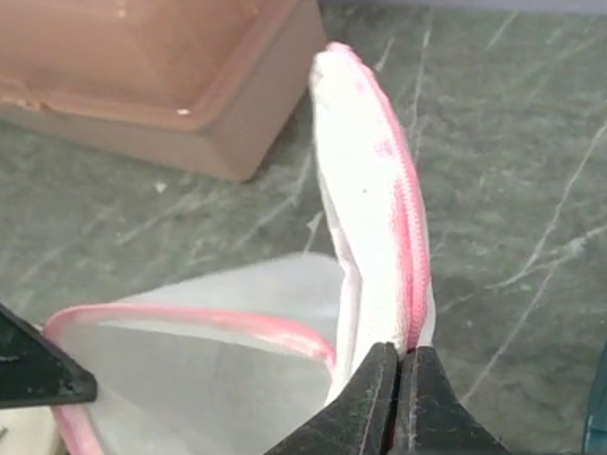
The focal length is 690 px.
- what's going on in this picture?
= a black gripper is at a piece of white, pink-edged material over a green marbled surface, with a pinkish-brown plastic container behind it.
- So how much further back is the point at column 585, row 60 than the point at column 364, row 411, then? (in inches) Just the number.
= 21.0
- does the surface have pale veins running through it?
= yes, it does
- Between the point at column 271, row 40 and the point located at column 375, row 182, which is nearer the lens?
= point located at column 375, row 182
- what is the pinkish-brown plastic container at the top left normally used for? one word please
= storage
